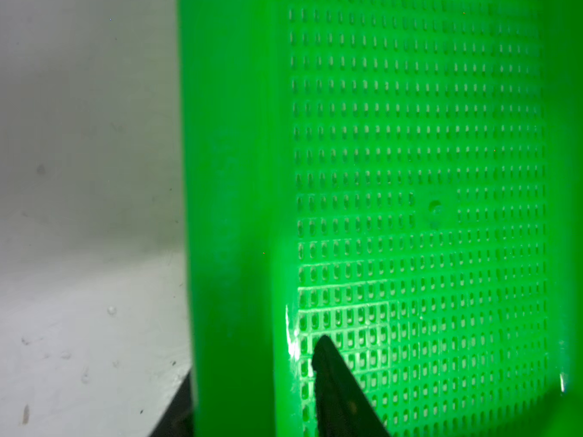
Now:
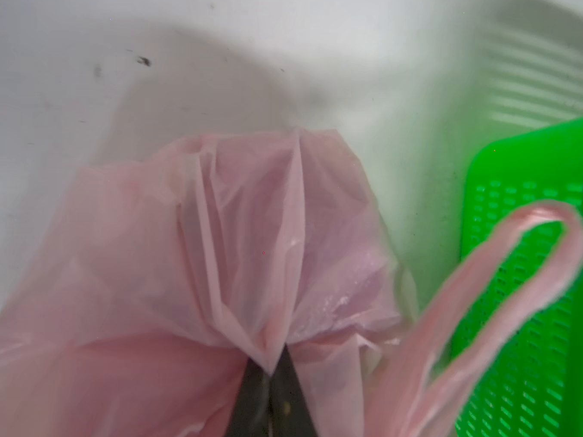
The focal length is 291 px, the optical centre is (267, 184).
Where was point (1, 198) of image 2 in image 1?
out of view
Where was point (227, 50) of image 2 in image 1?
out of view
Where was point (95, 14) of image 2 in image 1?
out of view
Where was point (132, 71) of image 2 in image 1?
out of view
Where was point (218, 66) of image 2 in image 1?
out of view
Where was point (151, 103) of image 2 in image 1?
out of view
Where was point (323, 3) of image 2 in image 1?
out of view
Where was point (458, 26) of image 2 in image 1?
out of view
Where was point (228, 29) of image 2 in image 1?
out of view
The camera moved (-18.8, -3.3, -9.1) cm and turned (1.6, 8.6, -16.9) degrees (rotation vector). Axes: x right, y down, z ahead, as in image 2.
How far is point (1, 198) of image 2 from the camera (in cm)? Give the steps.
In image 1: out of view, so can't triangulate
Depth by eye ≈ 13.9 cm
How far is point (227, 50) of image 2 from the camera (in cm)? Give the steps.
In image 1: out of view, so can't triangulate
Depth by eye ≈ 17.0 cm
